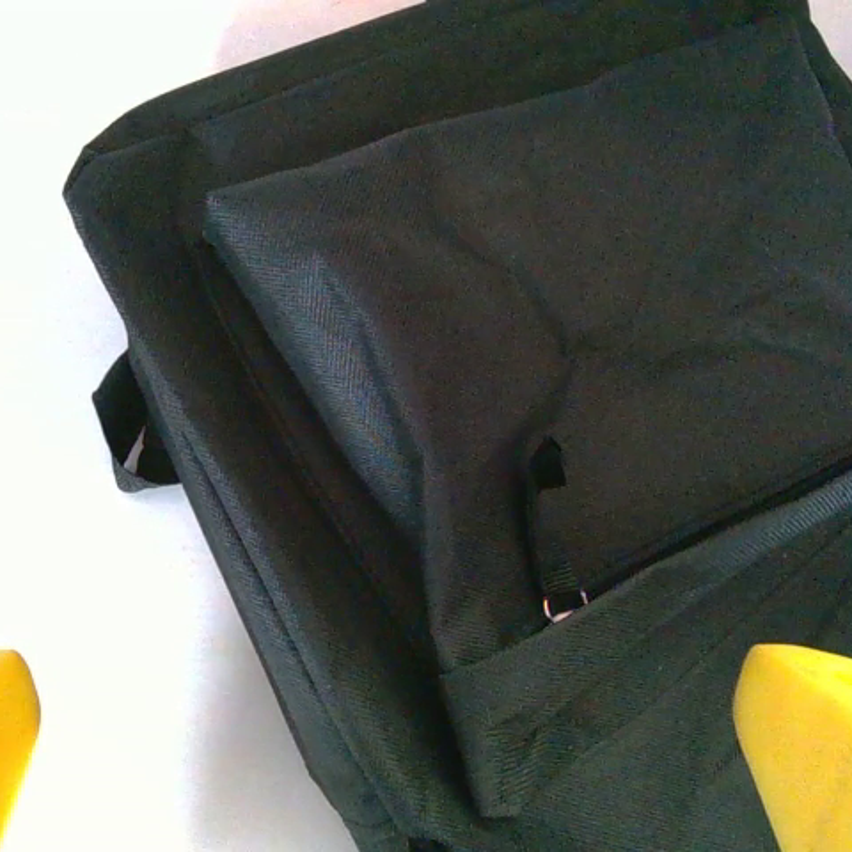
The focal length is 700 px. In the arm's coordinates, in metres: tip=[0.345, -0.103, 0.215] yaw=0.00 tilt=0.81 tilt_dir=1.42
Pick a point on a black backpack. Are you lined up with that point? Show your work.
Black backpack: pixel (528, 368)
Spot straight below the gripper: (333, 672)
Offset right in the image: about 0.055 m
Offset up in the image: about 0.084 m
Image right, in the arm's axes = (cos(yaw), sin(yaw)) = (cos(0.00), sin(0.00)) = (1.000, 0.000)
Image up, in the arm's axes = (-sin(yaw), cos(yaw)) = (0.000, 1.000)
Move = offset right * image right + offset up * image up = 0.055 * (1.000, 0.000) + 0.084 * (0.000, 1.000) = (0.055, 0.084) m
Goal = tip + move = (0.345, -0.103) + (0.055, 0.084) = (0.400, -0.019) m
Distance to move = sqrt(0.055^2 + 0.084^2) = 0.100 m
Lined up (within 0.02 m)? 0.100 >= 0.02, so no
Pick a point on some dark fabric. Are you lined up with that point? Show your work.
Dark fabric: pixel (315, 560)
Spot straight below the gripper: (333, 672)
Offset right in the image: about -0.005 m
Offset up in the image: about 0.028 m
Image right, in the arm's axes = (cos(yaw), sin(yaw)) = (cos(0.00), sin(0.00)) = (1.000, 0.000)
Image up, in the arm's axes = (-sin(yaw), cos(yaw)) = (0.000, 1.000)
Move = offset right * image right + offset up * image up = -0.005 * (1.000, 0.000) + 0.028 * (0.000, 1.000) = (-0.005, 0.028) m
Goal = tip + move = (0.345, -0.103) + (-0.005, 0.028) = (0.340, -0.075) m
Distance to move = sqrt((-0.005)^2 + 0.028^2) = 0.028 m
Lined up (within 0.02 m)? 0.028 >= 0.02, so no
